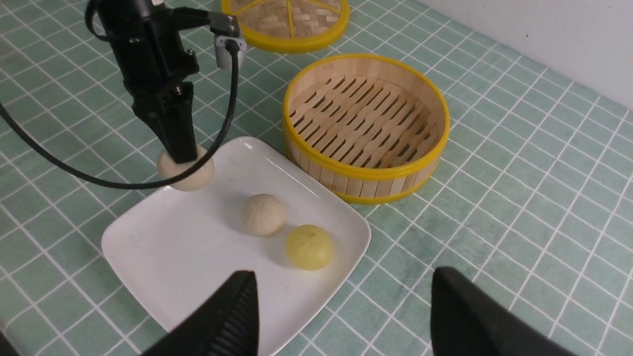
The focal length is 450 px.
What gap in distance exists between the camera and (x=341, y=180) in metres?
0.552

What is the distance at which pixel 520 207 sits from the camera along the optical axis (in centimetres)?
60.1

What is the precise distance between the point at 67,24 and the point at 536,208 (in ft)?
2.609

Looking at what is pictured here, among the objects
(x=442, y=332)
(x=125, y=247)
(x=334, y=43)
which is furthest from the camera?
(x=334, y=43)

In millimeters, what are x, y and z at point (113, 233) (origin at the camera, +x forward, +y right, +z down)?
(513, -242, 54)

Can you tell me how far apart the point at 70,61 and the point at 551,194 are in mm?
744

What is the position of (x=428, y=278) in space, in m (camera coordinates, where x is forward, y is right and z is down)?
(0.528, 0.119, 0.109)

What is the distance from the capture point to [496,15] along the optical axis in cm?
80.2

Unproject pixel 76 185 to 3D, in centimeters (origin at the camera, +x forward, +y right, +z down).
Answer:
(56.8, -31.5, -0.1)

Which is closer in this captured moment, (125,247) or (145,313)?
(145,313)

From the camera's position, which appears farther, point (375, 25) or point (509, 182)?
point (375, 25)

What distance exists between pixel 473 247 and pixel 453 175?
0.113 meters

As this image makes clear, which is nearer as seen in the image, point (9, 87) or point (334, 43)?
point (9, 87)

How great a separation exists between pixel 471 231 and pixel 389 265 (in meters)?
0.121

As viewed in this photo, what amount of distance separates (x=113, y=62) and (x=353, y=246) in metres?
0.492

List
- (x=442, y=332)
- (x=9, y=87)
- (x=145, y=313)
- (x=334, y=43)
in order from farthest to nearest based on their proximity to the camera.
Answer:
(x=334, y=43) > (x=9, y=87) > (x=145, y=313) > (x=442, y=332)

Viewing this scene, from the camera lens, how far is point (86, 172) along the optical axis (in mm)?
580

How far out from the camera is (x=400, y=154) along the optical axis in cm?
60.9

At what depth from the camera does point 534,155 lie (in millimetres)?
660

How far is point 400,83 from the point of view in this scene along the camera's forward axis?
2.210 feet

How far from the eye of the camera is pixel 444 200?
1.965 feet

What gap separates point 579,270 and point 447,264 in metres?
0.163

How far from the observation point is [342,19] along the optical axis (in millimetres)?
795
